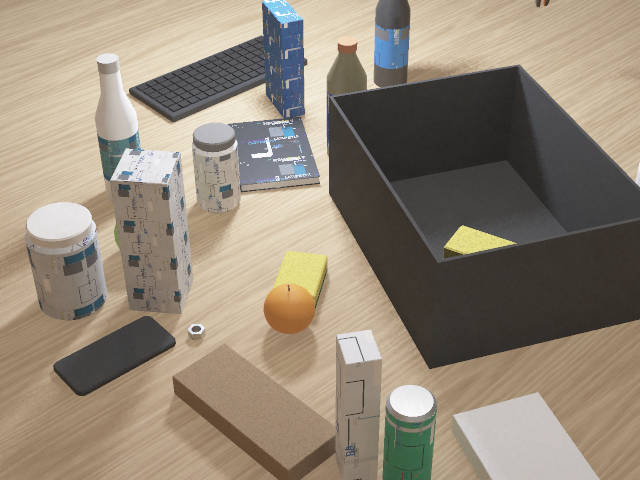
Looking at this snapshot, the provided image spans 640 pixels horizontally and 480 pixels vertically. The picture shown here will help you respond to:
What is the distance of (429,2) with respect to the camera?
2.161m

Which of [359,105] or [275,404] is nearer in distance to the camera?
[275,404]

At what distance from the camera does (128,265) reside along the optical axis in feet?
4.503

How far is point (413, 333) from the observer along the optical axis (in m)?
1.363

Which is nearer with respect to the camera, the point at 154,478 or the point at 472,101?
the point at 154,478

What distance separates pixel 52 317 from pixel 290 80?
1.959ft

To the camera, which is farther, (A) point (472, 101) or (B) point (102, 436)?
(A) point (472, 101)

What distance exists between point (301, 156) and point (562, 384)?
23.18 inches

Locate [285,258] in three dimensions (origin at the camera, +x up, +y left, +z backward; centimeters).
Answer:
(-2.5, 4.7, -146.5)

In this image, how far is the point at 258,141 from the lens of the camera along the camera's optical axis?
172.4 cm

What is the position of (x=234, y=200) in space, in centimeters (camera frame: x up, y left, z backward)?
(5.9, 12.7, -158.5)

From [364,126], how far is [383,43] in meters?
0.316

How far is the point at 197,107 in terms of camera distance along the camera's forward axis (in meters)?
1.817

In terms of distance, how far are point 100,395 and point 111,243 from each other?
0.303m

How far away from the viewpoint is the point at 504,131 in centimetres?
166.1

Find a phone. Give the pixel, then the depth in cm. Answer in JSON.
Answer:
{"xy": [113, 355], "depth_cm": 134.1}

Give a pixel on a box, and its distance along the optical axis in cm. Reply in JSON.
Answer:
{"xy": [357, 405], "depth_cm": 110.2}

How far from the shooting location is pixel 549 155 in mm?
1552

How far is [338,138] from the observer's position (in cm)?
152.2
